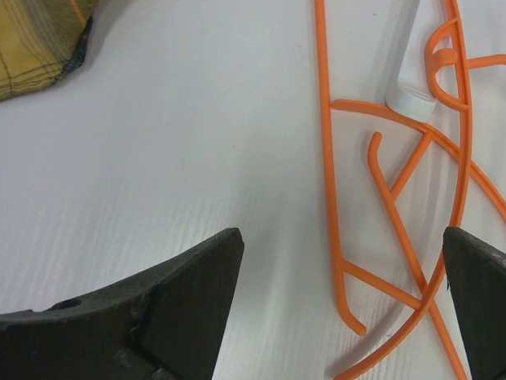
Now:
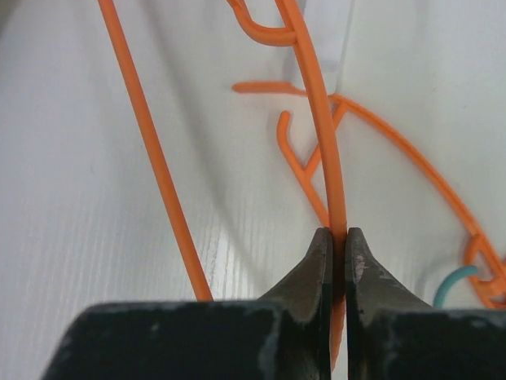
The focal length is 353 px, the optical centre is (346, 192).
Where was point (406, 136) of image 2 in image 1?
[483, 171]
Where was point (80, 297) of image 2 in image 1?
hidden
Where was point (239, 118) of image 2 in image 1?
[332, 132]
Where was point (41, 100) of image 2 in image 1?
[145, 88]
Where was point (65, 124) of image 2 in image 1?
[164, 114]
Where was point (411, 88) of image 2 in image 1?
[491, 127]
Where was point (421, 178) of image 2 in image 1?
[494, 213]
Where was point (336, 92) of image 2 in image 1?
[427, 121]
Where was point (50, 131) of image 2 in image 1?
[149, 119]
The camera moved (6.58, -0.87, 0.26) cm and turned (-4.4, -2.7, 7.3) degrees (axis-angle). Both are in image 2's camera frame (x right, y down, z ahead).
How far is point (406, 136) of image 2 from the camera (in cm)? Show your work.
Same point in image 1: (483, 171)
Lens distortion: small
Without the rotation = (483, 171) rotated by (4.4, 2.7, -7.3) degrees = (498, 124)
Shift in x = 498 − 406 = 92 px
Pixels from centre = 498 − 346 = 152 px
Depth = (focal length × move right − pixels from centre × move ahead) ÷ shift = (353 × 6.58 − 152 × 0.26) ÷ 92 = (2322.74 − 39.52) ÷ 92 = 2283.22 ÷ 92 = 24.8 cm
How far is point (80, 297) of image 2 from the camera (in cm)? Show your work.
Same point in image 1: hidden, so can't triangulate
Estimated depth ≈ 21.0 cm
